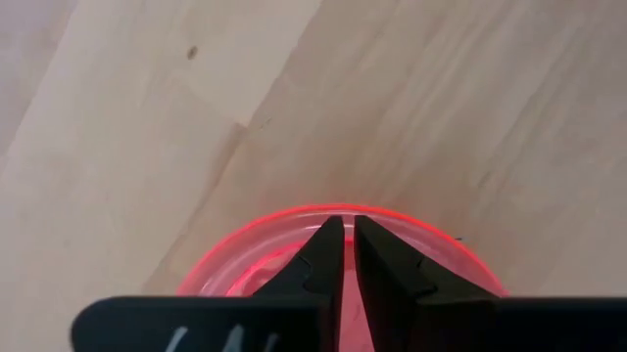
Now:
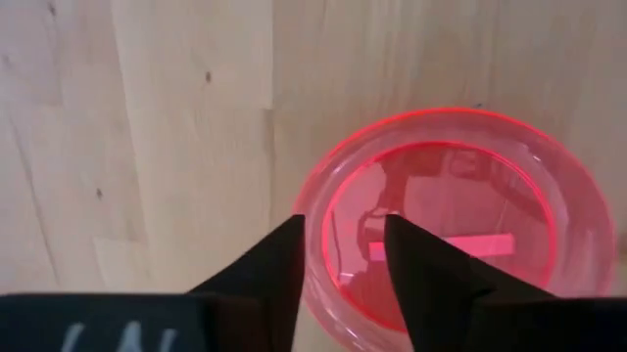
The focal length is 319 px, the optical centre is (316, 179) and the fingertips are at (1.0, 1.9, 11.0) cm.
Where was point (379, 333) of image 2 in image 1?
out of view
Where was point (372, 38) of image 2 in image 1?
[393, 114]
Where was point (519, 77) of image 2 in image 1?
[506, 231]
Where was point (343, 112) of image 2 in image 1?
[323, 175]
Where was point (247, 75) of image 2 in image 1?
[238, 77]
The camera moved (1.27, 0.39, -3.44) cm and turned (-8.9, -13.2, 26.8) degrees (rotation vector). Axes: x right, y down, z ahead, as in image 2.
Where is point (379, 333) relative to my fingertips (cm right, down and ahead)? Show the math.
In image 1: out of view, so can't triangulate
Depth ≈ 20.6 cm
Right of the camera ≈ 4.1 cm
Down from the camera ≈ 10.1 cm
From the fingertips = (right, down, depth) − fingertips = (4.1, 10.1, 20.6) − (1.0, 1.9, 11.0) = (3.1, 8.2, 9.6) cm
Between the fingers? no
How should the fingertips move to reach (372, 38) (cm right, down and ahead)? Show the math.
In image 1: (393, 114)
Lens distortion: small
Corrected for the turn = (393, 114) rotated by (8.9, 13.2, -26.8) degrees = (424, 4)
Shift in x = 424 − 372 = 52 px
Pixels from centre = 424 − 316 = 108 px
Depth = (focal length × move right − pixels from centre × move ahead) ÷ shift = (319 × 1.27 − 108 × (-3.44)) ÷ 52 = (405.13 − (-371.52)) ÷ 52 = 776.65 ÷ 52 = 14.9 cm
Right of the camera = (x − centre x) × depth ÷ focal length = (372 − 316) × 14.9 ÷ 319 = 2.6 cm
Down from the camera = (y − centre y) × depth ÷ focal length = (38 − 179) × 14.9 ÷ 319 = -6.6 cm
From the fingertips = (right, down, depth) − fingertips = (2.6, -6.6, 14.9) − (1.0, 1.9, 11.0) = (1.6, -8.5, 3.9) cm
Between the fingers? no
